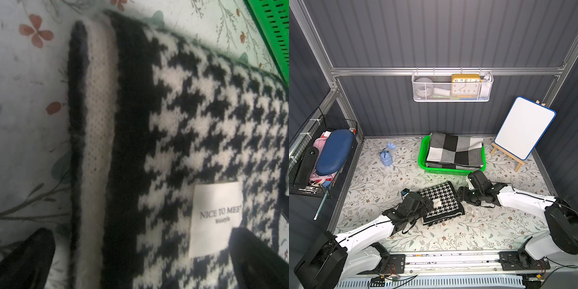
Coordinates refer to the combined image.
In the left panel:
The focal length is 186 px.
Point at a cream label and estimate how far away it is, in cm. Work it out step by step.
Pixel: (215, 218)
Edge pixels: (214, 253), (219, 183)
Size in pixels = sqrt((219 - 214)**2 + (253 - 183)**2) = 70 px
Real size ~ 4.4 cm
Distance = focal length * real size / size in pixels = 186 * 4.4 / 70 = 11.7 cm
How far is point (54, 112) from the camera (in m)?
0.10
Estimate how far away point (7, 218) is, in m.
0.09
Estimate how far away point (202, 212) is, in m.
0.11
